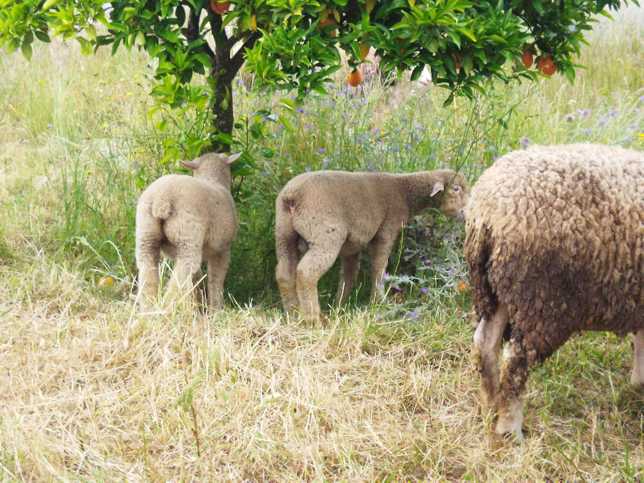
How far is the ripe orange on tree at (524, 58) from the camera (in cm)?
409.8
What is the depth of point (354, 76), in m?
4.258
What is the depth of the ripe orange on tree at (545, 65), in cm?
413.7
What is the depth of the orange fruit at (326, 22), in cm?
368.4
